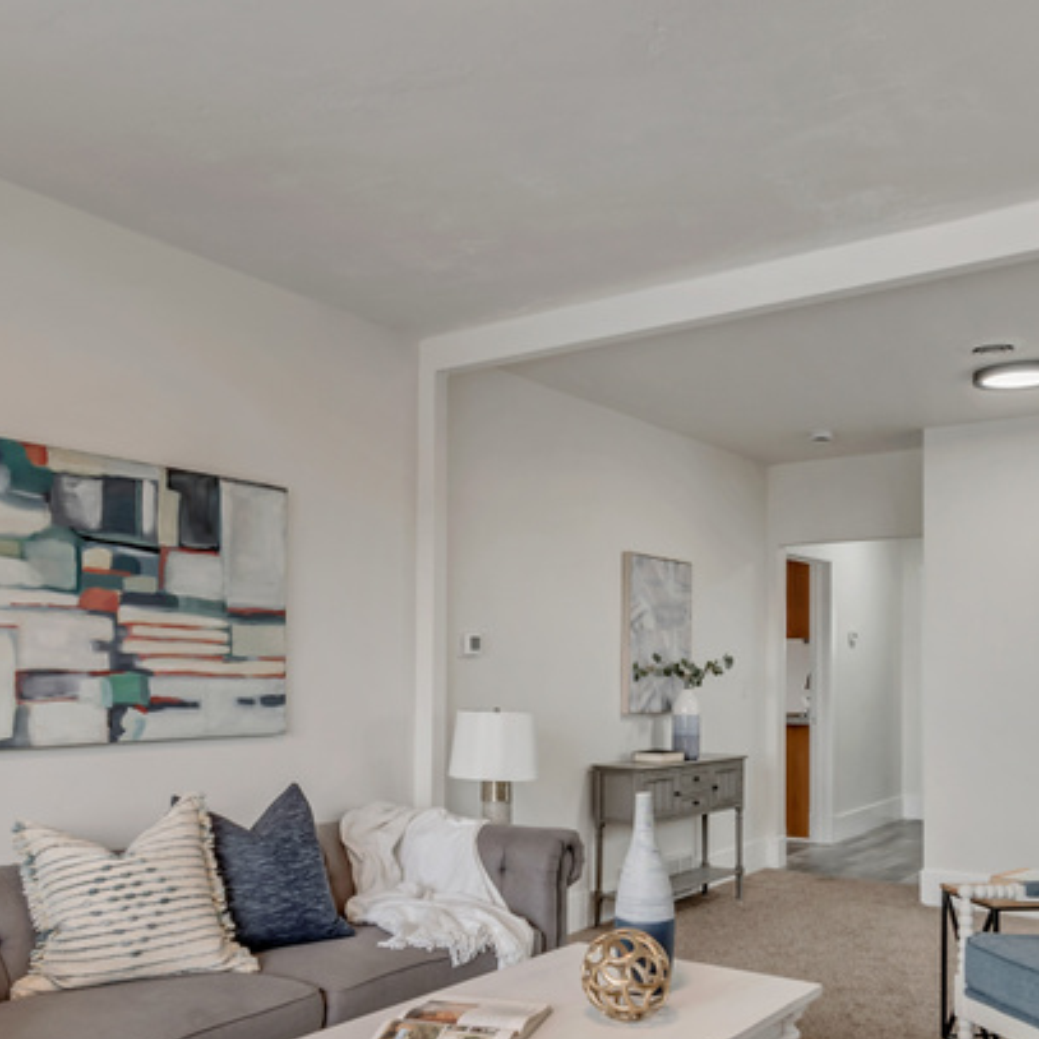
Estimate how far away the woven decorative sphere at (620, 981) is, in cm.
246.3
